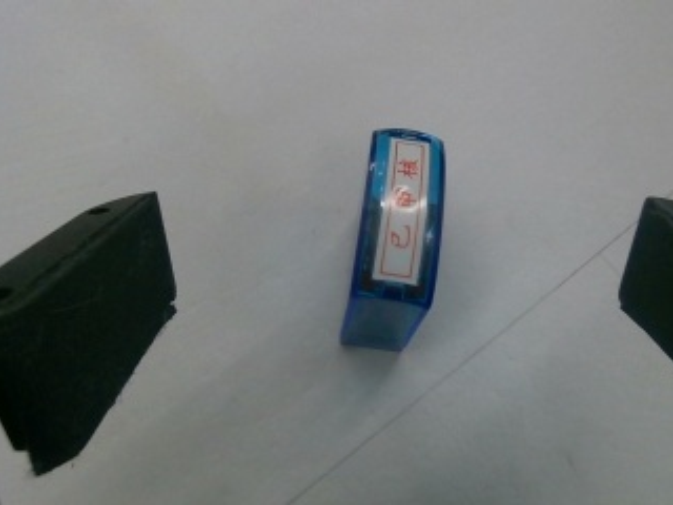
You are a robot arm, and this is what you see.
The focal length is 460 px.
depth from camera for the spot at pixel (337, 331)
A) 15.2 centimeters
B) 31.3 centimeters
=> A)
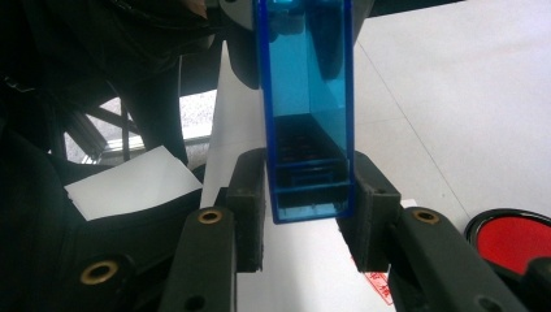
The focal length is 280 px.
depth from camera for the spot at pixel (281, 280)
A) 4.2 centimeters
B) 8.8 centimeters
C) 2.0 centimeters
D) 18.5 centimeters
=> D)
